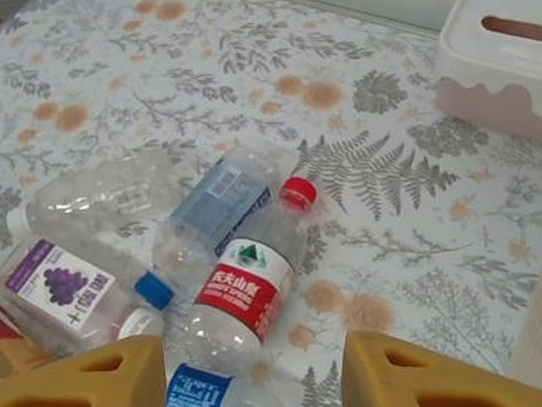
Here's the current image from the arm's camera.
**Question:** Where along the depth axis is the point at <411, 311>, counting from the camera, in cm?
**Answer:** 47.5 cm

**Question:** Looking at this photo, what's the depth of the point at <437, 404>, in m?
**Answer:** 0.074 m

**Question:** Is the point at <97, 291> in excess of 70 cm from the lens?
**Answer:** no

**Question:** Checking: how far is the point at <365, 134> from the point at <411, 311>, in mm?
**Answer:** 189 mm

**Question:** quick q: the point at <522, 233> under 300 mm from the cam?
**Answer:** no

